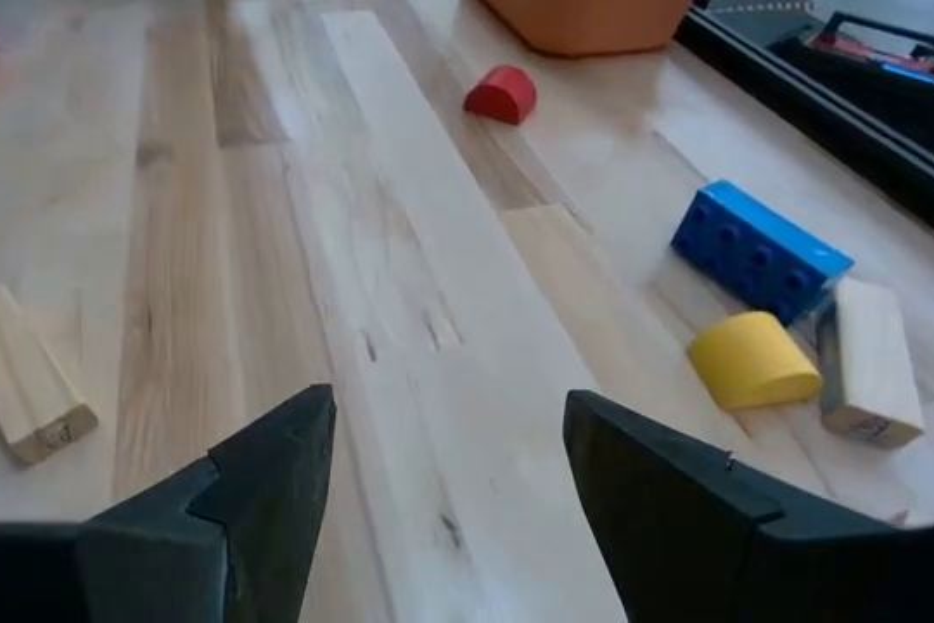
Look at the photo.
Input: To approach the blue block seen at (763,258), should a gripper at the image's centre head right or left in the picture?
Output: Right
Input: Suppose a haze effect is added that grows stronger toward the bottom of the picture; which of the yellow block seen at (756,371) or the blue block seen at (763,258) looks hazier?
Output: The yellow block
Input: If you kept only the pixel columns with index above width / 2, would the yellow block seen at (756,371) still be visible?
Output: Yes
